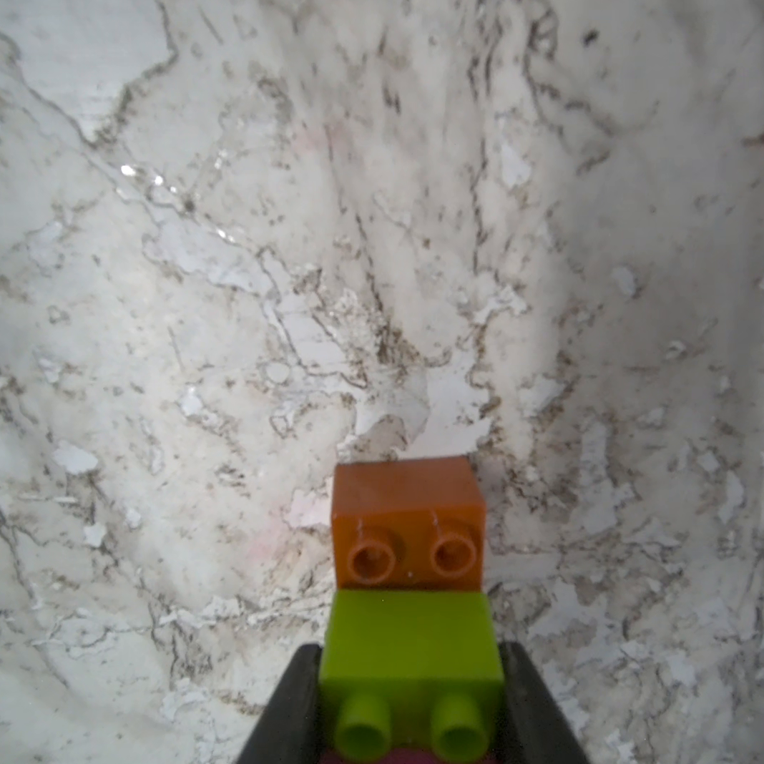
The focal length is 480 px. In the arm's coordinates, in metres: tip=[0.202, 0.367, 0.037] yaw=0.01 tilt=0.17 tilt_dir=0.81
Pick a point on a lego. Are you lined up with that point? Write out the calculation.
Lego: at (405, 718)
Spot straight below the gripper: (401, 677)
Offset right in the image ≈ -0.001 m
Offset up in the image ≈ 0.006 m (measured parallel to the ground, though from here the point appears below the landing spot)
Image right, in the arm's axes = (cos(yaw), sin(yaw)) = (cos(0.01), sin(0.01)) = (1.000, 0.010)
Image up, in the arm's axes = (-sin(yaw), cos(yaw)) = (-0.010, 1.000)
Move = offset right × image right + offset up × image up = -0.001 × (1.000, 0.010) + 0.006 × (-0.010, 1.000) = (-0.001, 0.006) m
Target = tip + move = (0.202, 0.367) + (-0.001, 0.006) = (0.201, 0.373) m
Length of the move = √((-0.001)² + 0.006²) = 0.006 m
Lined up (within 0.02 m)? 0.006 < 0.02, so yes
